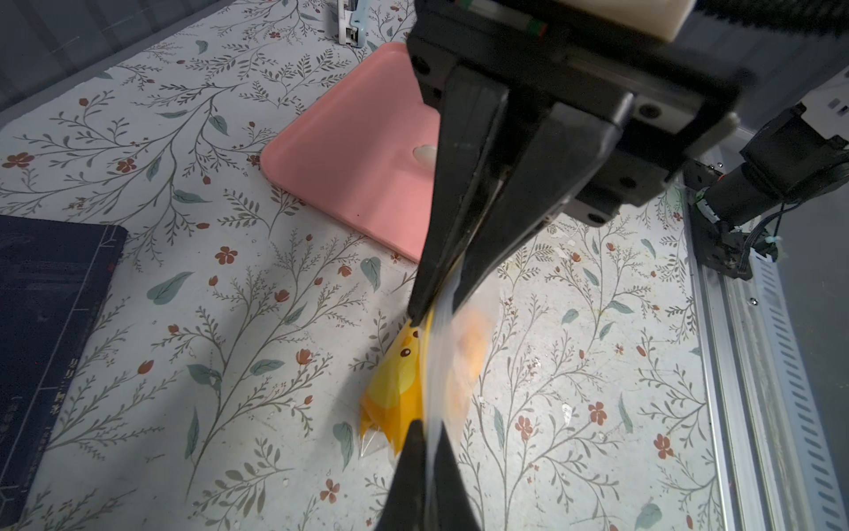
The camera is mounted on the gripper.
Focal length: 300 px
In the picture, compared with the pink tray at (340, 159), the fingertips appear lower.
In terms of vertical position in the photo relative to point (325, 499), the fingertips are further up.
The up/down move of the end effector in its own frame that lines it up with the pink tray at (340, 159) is 1.5 inches up.
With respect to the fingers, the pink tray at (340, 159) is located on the left.
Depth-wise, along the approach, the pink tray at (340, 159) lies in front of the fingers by 11.0 inches.
